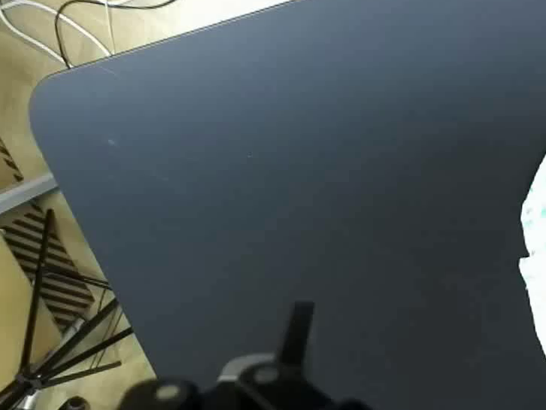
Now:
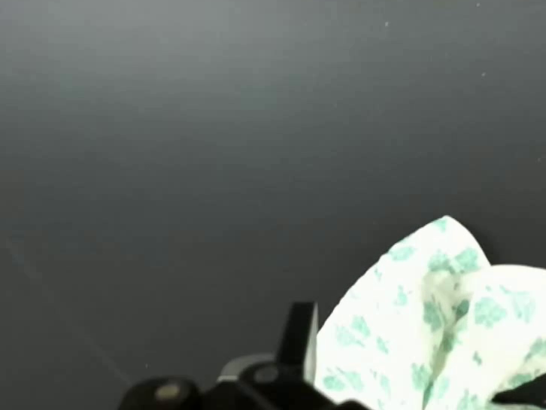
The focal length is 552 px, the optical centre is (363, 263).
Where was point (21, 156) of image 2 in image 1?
[300, 137]
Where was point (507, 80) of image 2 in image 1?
out of view
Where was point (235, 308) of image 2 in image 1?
[469, 189]
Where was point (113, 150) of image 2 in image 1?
[365, 113]
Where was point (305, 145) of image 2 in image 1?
[498, 68]
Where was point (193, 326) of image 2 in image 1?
[442, 209]
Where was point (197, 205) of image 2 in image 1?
[430, 131]
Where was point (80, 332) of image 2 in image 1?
[363, 239]
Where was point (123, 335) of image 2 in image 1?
[394, 231]
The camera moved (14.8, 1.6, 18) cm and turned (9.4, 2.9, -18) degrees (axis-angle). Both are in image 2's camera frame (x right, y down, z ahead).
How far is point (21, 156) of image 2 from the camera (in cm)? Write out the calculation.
In image 1: (300, 137)
Lens distortion: small
Corrected for the turn = (300, 137) rotated by (-9.4, -2.9, 18) degrees = (301, 211)
Disparity in x = 301 − 21 = 280 px
Pixels from centre = 301 − 363 = -62 px
Depth = (focal length × move right − pixels from centre × move ahead) ÷ disparity = (552 × 14.8 − (-62) × 18) ÷ 280 = (8169.6 − (-1116)) ÷ 280 = 9285.6 ÷ 280 = 33.2 cm
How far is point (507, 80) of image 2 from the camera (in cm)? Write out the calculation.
In image 1: out of view, so can't triangulate
Depth by eye ≈ 26.0 cm
